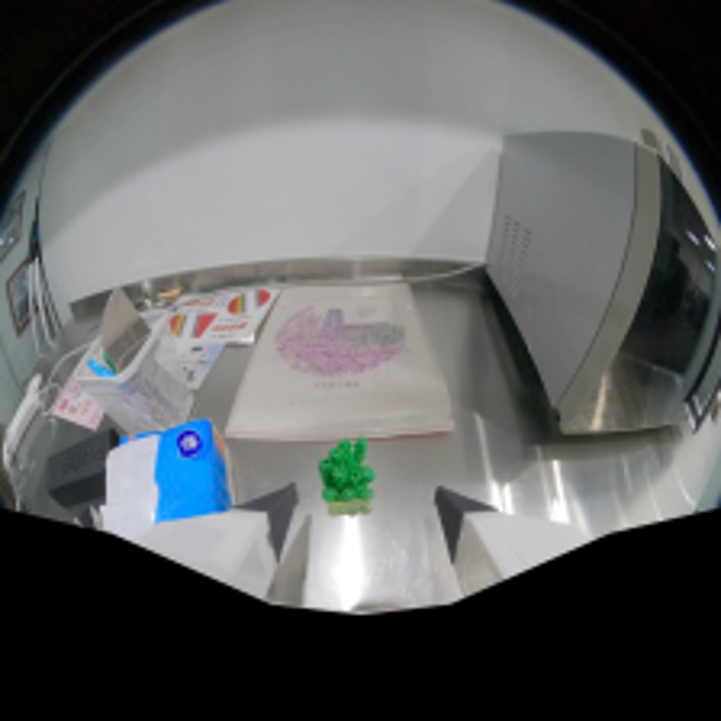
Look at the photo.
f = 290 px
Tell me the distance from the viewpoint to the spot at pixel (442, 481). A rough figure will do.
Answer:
Around 19 cm.
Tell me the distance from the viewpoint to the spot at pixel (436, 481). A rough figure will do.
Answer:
Around 19 cm.
